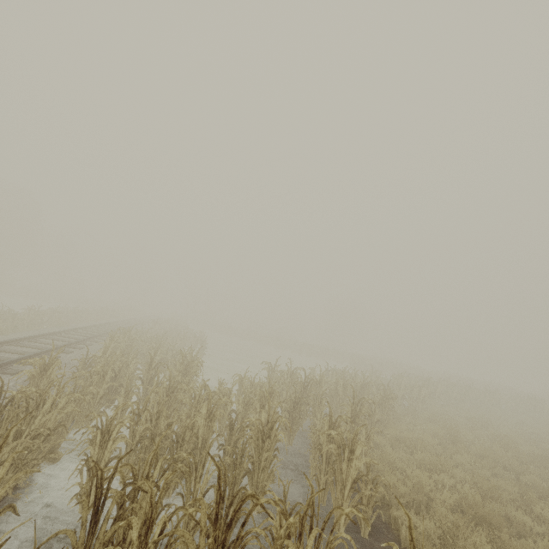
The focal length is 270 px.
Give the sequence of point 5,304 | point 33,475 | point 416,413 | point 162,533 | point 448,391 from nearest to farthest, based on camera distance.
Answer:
point 162,533 → point 33,475 → point 416,413 → point 448,391 → point 5,304

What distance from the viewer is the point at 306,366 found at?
97.0 ft

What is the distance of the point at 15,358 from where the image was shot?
8.29 metres

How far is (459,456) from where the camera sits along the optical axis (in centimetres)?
880

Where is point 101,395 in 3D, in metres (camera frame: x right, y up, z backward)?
(-4.52, -3.17, -7.18)

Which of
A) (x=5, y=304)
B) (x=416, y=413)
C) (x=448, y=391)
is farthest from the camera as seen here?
(x=5, y=304)

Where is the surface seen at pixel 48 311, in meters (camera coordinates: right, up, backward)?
(-15.68, -2.59, -19.05)

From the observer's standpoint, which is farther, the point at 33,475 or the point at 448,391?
the point at 448,391

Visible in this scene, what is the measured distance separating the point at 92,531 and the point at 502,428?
20545 millimetres

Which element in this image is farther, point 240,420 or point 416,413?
point 416,413

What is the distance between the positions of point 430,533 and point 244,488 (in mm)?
4037

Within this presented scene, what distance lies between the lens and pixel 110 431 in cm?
488

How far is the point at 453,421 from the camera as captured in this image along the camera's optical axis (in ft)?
46.7

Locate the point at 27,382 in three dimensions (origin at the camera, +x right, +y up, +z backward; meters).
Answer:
(-6.73, -2.94, -7.49)

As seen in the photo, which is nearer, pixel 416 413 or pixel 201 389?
pixel 201 389

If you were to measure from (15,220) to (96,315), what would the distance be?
75.9 ft

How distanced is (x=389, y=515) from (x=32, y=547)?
20.7ft

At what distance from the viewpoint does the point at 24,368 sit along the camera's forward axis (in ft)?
27.1
